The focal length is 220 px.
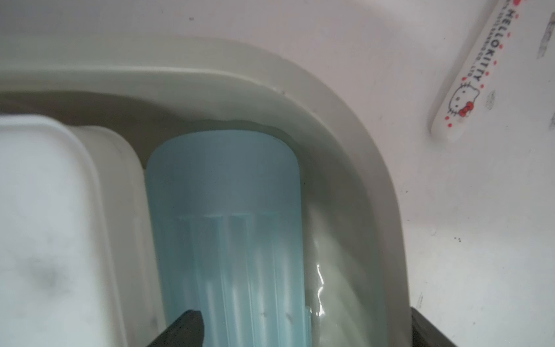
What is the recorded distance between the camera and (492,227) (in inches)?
5.36

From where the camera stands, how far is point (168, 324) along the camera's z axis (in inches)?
4.29

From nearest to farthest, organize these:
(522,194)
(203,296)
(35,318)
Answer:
(35,318) < (203,296) < (522,194)

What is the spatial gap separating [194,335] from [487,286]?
18.1 cm

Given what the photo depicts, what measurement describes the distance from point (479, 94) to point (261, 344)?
0.177 meters

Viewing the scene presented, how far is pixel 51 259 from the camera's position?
6.6 centimetres

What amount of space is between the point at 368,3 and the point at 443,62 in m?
0.052

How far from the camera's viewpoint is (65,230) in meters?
0.066

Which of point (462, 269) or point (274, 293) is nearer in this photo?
point (274, 293)

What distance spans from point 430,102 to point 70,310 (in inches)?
7.23

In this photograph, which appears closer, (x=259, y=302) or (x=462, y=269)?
(x=259, y=302)

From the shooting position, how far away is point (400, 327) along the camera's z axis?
0.074 metres

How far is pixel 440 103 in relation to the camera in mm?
129

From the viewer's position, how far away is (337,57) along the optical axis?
127mm

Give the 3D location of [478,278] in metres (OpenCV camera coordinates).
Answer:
(0.132, 0.065, 0.139)

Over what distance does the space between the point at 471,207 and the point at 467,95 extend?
0.063 m

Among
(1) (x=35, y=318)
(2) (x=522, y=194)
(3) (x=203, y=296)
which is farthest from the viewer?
(2) (x=522, y=194)

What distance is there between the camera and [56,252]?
6.6 cm

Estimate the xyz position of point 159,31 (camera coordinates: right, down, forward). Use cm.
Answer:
(-6.4, -7.1, 12.4)

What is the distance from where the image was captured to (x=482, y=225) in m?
0.136

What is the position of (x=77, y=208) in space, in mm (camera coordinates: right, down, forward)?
(-60, 10, 65)

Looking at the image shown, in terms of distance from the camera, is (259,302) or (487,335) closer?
(259,302)

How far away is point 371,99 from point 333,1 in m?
0.053
